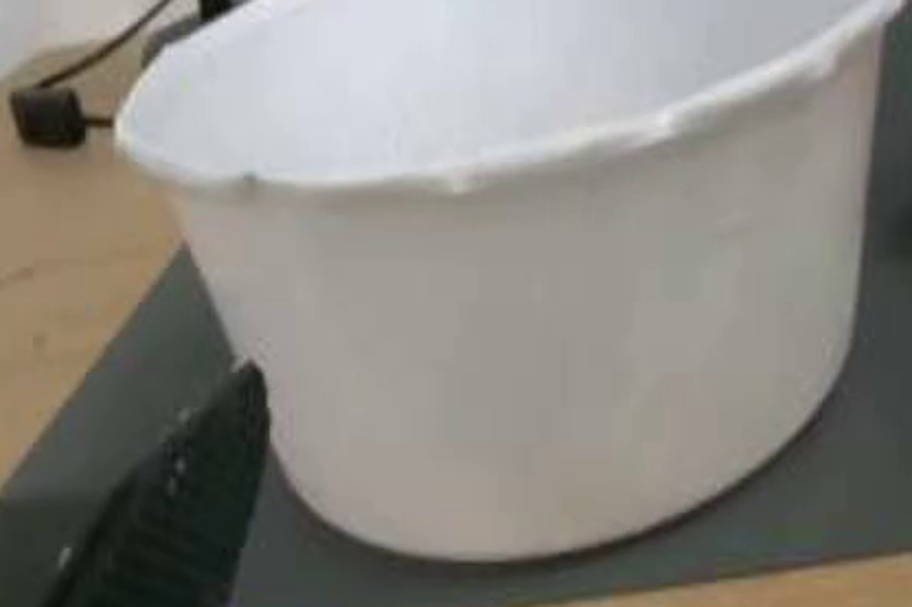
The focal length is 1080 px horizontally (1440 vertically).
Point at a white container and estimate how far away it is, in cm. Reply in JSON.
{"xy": [520, 176], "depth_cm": 22.4}
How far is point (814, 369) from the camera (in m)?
0.285
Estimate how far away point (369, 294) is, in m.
0.242
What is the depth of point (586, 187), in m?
0.229
